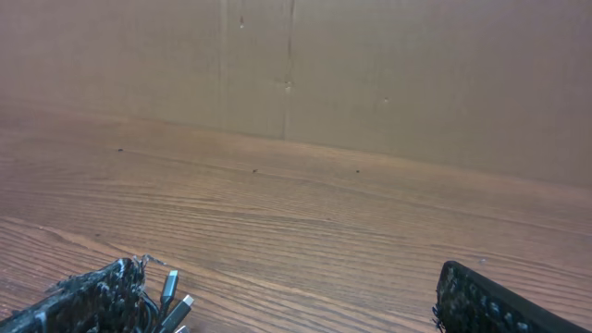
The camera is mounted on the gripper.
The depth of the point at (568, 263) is 14.2 inches.
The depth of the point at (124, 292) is 3.2 inches.
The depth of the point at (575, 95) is 19.8 inches.
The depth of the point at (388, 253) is 14.1 inches.
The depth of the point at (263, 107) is 25.1 inches.
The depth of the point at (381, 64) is 21.8 inches.
